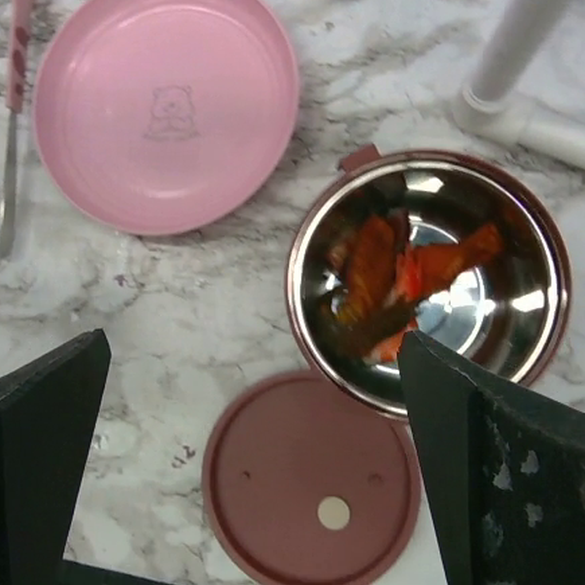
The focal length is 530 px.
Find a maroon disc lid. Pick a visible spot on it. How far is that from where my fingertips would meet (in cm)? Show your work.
Where the fingertips would meet: at (251, 346), depth ≈ 14.9 cm
Maroon disc lid: at (311, 478), depth ≈ 35.5 cm
Ahead = object depth - fingertip depth = 35.5 - 14.9 = 20.6 cm
Right of the fingertips ≈ 3.3 cm
Down from the fingertips ≈ 11.7 cm
Distance = √(ahead² + right² + down²) = √(20.6² + 3.3² + 11.7²) = 23.9 cm
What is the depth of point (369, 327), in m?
0.312
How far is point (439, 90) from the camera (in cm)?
37.5
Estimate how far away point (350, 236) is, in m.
0.334
